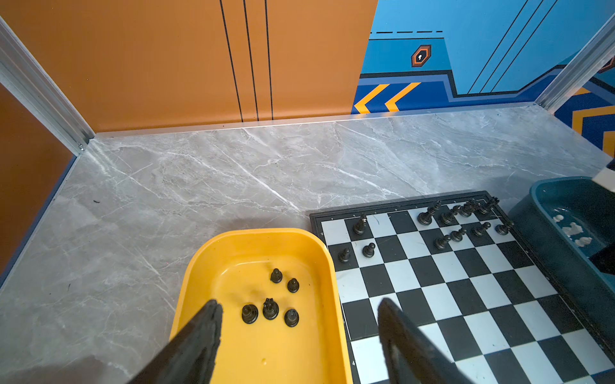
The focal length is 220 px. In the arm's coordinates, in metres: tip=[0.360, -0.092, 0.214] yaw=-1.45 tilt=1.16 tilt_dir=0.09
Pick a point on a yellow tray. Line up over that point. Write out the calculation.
Yellow tray: pixel (266, 351)
Spot straight below the gripper: (288, 353)
Offset right in the picture ≈ -0.025 m
Offset up in the picture ≈ 0.003 m
Picture right, in the arm's axes = (cos(yaw), sin(yaw)) = (cos(-1.45), sin(-1.45)) = (0.121, -0.993)
Picture up, in the arm's axes = (-sin(yaw), cos(yaw)) = (0.993, 0.121)
Move = offset right × picture right + offset up × picture up = -0.025 × (0.121, -0.993) + 0.003 × (0.993, 0.121) = (0.000, 0.025) m
Target = tip + move = (0.360, -0.092) + (0.000, 0.025) = (0.360, -0.067) m
Length of the move = √(0.000² + 0.025²) = 0.025 m
Lined up before moving (within 0.02 m)? 0.025 ≥ 0.02, so no
